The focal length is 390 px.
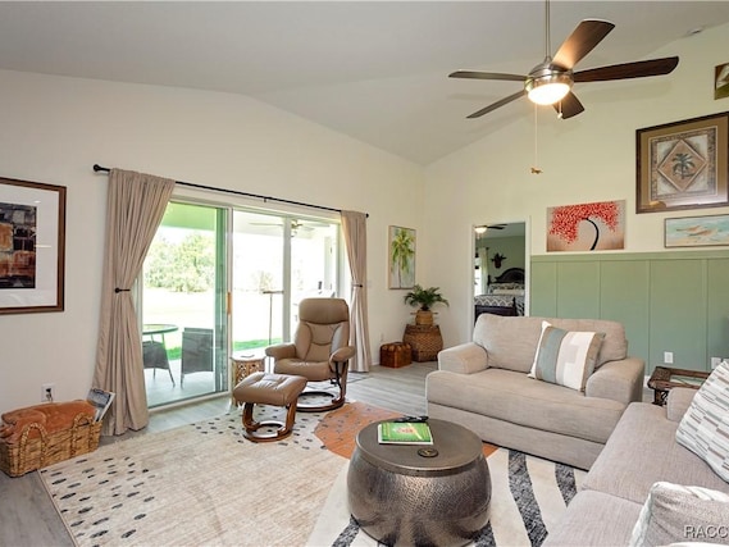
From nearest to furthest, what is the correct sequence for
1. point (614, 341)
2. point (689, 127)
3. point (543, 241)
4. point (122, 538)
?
point (122, 538) < point (614, 341) < point (689, 127) < point (543, 241)

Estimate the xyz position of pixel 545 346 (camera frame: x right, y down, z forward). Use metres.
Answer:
(1.42, 0.57, 3.01)

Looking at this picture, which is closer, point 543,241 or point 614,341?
point 614,341

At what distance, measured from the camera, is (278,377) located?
130 inches

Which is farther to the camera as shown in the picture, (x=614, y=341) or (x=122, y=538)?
(x=614, y=341)

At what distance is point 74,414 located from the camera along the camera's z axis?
2.72m

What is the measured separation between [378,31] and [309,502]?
3301mm

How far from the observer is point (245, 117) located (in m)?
4.20

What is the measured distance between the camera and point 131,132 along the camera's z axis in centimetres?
340

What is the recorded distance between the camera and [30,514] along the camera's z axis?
207cm

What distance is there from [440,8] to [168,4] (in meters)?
1.83

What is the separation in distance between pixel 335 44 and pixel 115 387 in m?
3.30

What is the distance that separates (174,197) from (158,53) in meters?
1.26

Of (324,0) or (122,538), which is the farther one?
(324,0)

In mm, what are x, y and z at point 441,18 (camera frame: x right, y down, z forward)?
(594, -1960, 2966)

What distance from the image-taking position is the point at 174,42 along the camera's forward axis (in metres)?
2.82

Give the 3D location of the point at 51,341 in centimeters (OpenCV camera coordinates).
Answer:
(-240, 52, 301)

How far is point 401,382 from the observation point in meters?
4.78

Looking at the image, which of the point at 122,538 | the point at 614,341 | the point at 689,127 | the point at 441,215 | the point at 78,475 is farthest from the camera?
the point at 441,215

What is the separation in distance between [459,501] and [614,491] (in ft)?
1.98

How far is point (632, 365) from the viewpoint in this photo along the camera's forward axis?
276cm

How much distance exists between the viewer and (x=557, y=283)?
5198 millimetres

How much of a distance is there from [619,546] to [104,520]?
2.31 metres
